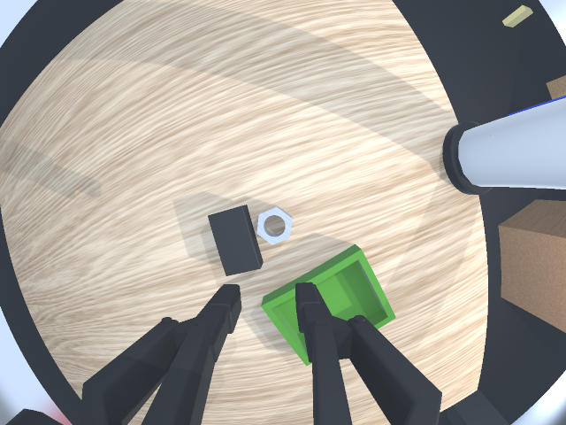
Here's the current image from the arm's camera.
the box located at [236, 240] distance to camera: 218 mm
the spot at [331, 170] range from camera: 234 mm
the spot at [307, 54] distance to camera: 224 mm
